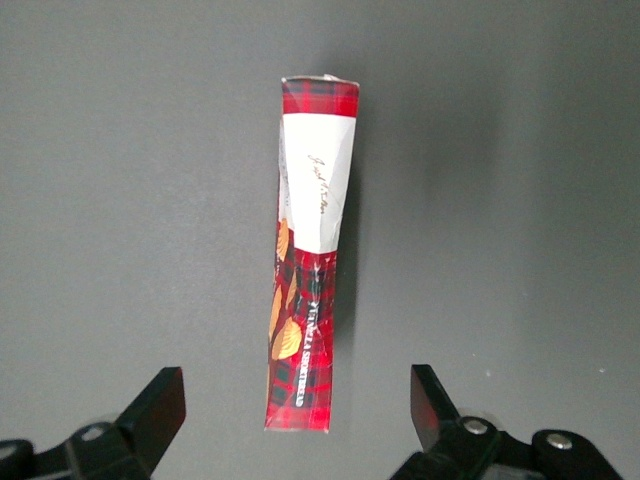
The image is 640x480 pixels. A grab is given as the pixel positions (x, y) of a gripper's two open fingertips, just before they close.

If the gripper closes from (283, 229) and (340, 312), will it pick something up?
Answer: No

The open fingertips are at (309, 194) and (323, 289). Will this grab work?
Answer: No

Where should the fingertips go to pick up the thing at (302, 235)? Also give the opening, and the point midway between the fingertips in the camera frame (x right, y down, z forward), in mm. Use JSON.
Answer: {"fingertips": [[275, 262], [350, 266]], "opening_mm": 46, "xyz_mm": [-6, 12, 234]}

